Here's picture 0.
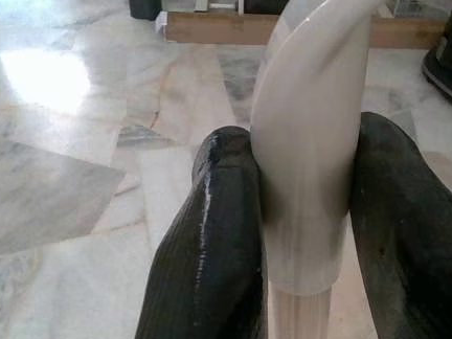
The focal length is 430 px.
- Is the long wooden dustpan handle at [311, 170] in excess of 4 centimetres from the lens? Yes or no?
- yes
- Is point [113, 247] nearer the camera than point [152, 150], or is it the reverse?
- point [113, 247]
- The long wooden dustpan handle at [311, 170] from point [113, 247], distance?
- roughly 89.8 centimetres
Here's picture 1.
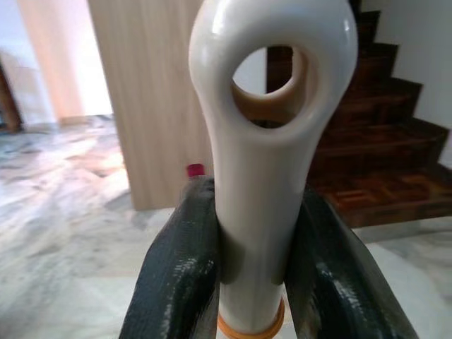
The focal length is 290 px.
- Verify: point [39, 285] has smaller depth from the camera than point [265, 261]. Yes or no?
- no
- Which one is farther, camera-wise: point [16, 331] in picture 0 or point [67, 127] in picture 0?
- point [67, 127] in picture 0
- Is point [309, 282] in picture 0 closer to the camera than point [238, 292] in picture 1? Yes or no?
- no
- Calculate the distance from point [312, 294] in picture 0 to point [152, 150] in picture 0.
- roughly 104.8 centimetres
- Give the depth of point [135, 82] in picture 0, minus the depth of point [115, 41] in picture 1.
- 22.6 centimetres
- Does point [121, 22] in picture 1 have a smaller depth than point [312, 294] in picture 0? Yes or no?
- no
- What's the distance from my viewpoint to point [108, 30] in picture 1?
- roughly 110.6 centimetres
